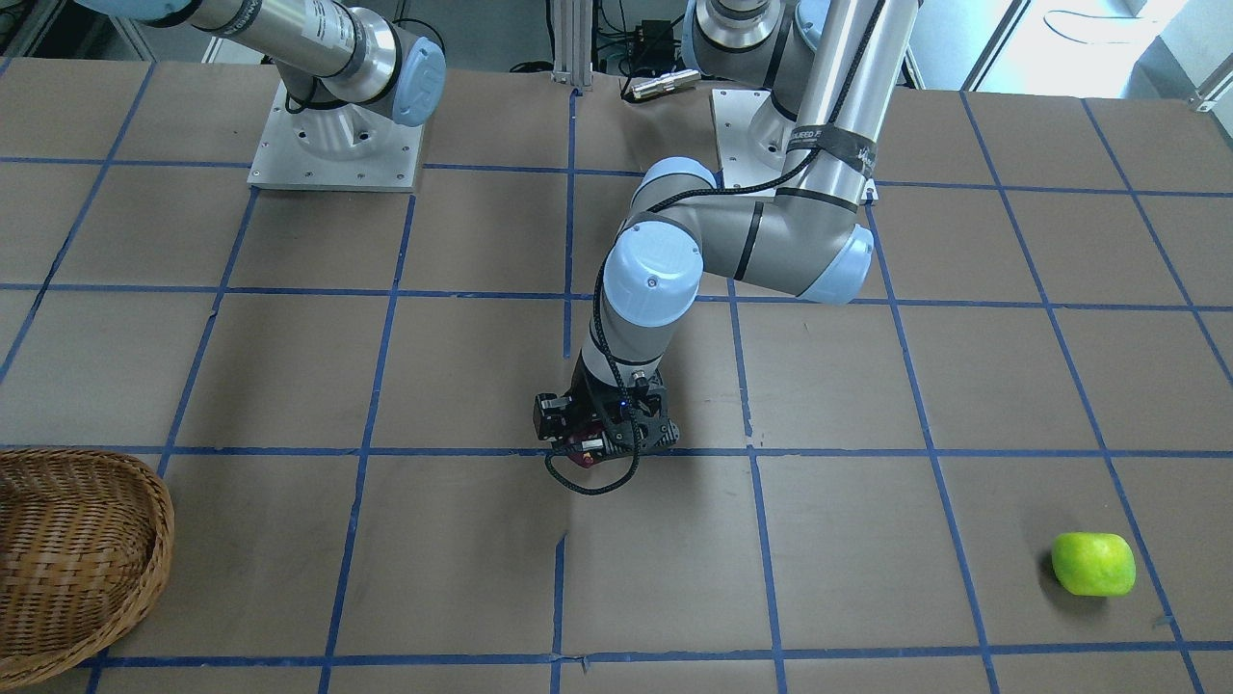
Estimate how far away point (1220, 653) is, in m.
0.77
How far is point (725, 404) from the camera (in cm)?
89.8
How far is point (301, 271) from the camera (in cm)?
97.5
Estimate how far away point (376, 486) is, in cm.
82.1
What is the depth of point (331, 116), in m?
1.01
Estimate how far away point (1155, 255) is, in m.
1.06
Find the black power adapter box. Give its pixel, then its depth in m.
(653, 44), 2.242 m
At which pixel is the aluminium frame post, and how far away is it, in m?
(572, 54), 1.145 m
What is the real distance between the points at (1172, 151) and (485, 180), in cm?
118.6
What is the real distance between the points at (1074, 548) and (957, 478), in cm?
14.3
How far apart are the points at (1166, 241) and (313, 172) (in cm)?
136.4
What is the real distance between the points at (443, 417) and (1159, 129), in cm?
133.9
